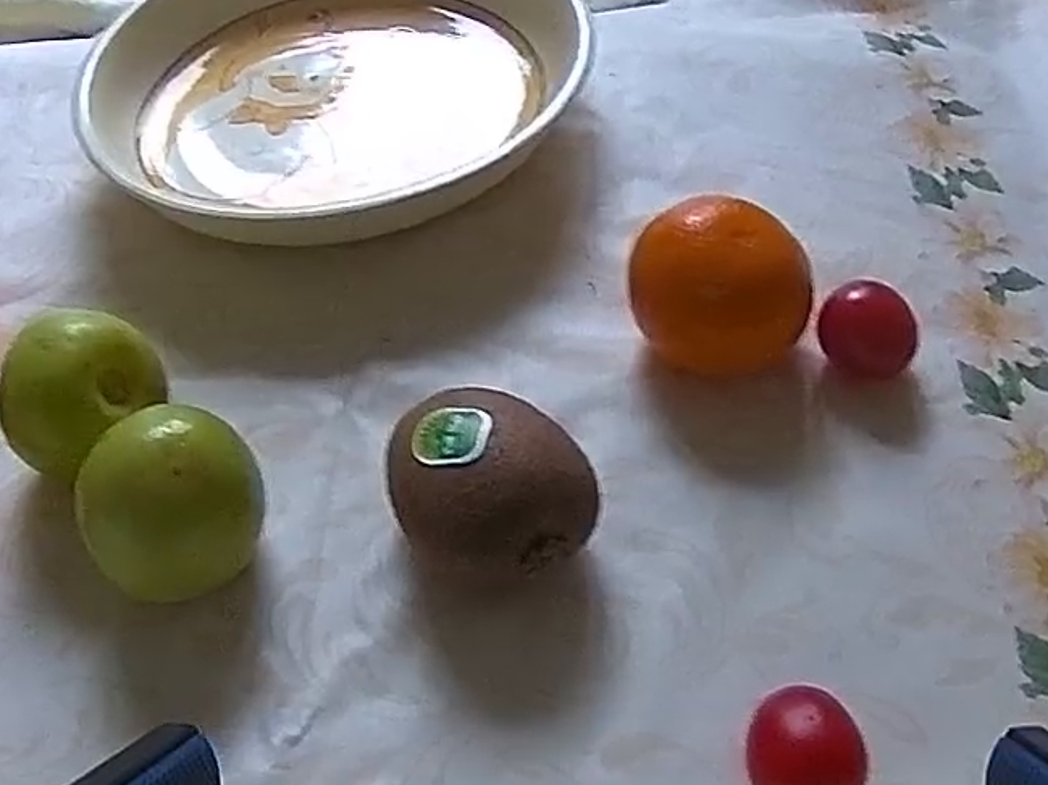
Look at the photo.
Which is longer when measured in real life, the kiwi or the cherry tomato near (866, 328)?
the kiwi
Direction in the image for moving the cherry tomato near (866, 328) to the bowl near (123, 139)? Answer up or down.
up
To put the kiwi where the bowl near (123, 139) is, should it go right or left in the photo?
left
